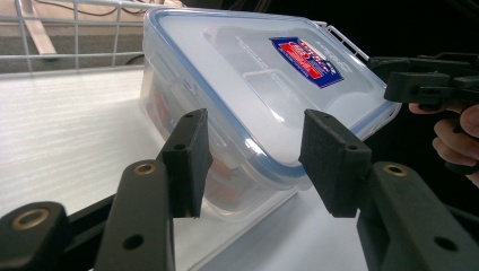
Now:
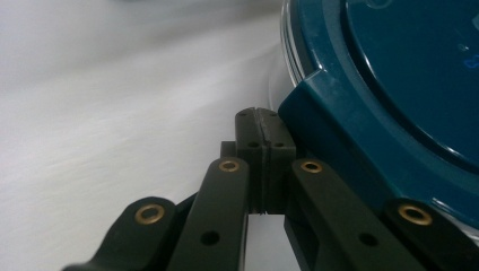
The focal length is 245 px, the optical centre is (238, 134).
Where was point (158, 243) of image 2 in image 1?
on the gripper
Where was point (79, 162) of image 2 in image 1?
out of view
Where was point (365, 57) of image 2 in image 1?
out of view
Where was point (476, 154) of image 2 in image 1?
out of view
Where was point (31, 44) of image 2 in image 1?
out of view
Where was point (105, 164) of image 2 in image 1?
out of view
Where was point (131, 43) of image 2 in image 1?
out of view
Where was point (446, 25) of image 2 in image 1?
out of view
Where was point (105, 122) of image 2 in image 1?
out of view
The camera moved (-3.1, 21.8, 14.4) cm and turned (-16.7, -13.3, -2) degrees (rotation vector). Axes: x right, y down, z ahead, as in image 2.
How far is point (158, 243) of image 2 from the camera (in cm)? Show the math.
Same point in image 1: it moves with the camera, so can't triangulate
Estimated depth ≈ 5.1 cm
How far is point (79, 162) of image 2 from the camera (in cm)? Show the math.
Same point in image 1: out of view, so can't triangulate
Estimated depth ≈ 10.8 cm
